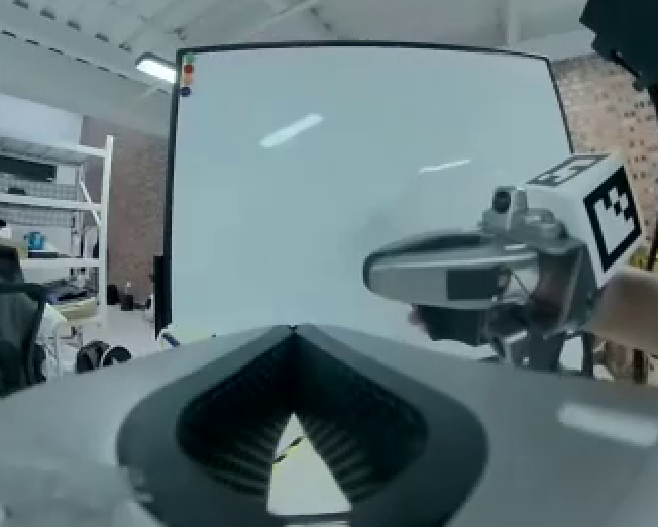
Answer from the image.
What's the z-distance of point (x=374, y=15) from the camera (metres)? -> 1.81 m
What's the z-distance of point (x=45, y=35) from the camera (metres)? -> 1.20 m
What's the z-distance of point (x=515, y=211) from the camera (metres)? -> 0.22 m
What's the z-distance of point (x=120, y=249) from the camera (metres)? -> 4.49 m
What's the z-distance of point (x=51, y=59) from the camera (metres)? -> 1.55 m
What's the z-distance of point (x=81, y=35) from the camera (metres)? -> 1.43 m
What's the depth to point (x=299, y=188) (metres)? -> 0.69 m
